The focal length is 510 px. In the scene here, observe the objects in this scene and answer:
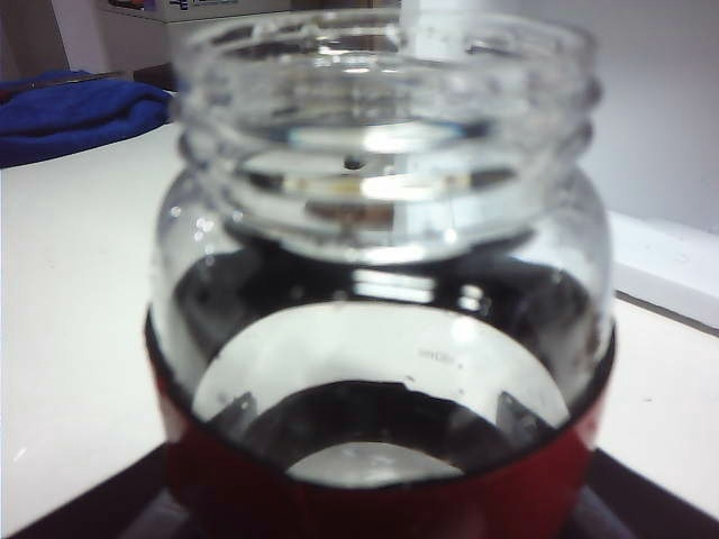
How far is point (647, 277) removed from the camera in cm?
22.3

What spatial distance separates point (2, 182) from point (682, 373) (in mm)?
408

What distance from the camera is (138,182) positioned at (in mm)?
345

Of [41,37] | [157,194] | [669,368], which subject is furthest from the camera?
[41,37]

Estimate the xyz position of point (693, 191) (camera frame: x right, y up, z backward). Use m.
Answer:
(0.151, 0.036, -0.237)

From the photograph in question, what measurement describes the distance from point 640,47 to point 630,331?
123 millimetres

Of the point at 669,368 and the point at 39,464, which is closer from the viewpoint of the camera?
the point at 39,464

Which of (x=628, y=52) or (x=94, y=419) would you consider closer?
(x=94, y=419)

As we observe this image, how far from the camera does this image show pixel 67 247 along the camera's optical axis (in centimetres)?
27.1

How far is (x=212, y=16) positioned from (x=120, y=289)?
5.331ft

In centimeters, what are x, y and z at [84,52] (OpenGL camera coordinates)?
(-102.9, 79.3, -187.8)

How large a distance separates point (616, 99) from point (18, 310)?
0.942 feet

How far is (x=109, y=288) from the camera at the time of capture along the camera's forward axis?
9.50 inches

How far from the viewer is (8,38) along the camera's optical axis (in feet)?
10.133

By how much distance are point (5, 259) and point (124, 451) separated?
15.6 cm

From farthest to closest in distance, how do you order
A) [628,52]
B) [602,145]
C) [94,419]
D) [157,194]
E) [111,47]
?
[111,47] → [157,194] → [602,145] → [628,52] → [94,419]

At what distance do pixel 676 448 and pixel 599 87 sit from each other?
0.163 metres

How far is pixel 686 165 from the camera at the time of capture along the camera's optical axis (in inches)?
9.19

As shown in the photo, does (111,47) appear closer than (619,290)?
No

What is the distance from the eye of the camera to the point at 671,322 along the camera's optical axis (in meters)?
0.222

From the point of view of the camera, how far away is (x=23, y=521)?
145mm

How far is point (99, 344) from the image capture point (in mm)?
208

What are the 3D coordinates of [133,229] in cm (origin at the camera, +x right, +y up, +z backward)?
(-13.1, 2.2, -28.9)
